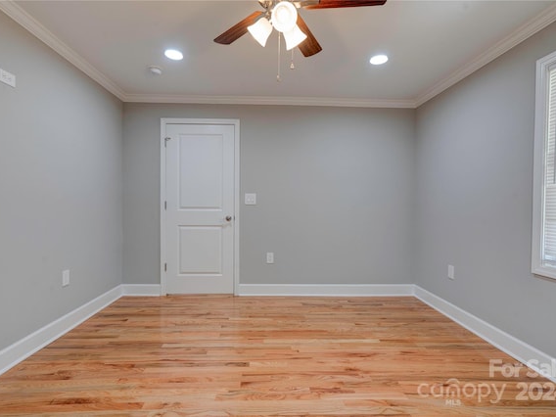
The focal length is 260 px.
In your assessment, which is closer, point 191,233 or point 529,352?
point 529,352

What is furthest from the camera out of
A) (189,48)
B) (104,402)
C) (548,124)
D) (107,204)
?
(107,204)

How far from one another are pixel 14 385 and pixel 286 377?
1.66 metres

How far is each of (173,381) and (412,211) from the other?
9.88ft

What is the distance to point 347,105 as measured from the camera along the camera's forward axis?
3.14 metres

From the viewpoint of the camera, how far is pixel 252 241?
3.17 meters

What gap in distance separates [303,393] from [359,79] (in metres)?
2.71

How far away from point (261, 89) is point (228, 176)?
1.05 m

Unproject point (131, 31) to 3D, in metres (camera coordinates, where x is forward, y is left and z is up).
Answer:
(1.92, 1.08, 1.30)

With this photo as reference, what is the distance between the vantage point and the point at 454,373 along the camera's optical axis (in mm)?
1729

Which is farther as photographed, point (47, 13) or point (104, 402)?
point (47, 13)

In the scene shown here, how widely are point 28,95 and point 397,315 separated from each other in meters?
3.63

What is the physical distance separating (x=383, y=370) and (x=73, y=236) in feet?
8.88

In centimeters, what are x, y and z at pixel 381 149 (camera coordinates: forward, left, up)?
(320, -127, 73)

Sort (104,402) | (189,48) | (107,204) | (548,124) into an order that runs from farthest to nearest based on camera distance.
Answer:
(107,204)
(189,48)
(548,124)
(104,402)

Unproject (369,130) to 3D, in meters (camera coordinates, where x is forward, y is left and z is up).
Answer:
(3.19, -1.12, 0.95)

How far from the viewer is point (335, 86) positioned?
9.11ft

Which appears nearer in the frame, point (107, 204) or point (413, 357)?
point (413, 357)

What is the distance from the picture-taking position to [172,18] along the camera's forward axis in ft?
5.83

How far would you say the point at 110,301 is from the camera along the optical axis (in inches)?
113

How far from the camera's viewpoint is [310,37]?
5.02 ft

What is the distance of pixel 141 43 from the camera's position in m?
2.05

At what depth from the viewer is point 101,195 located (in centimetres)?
269
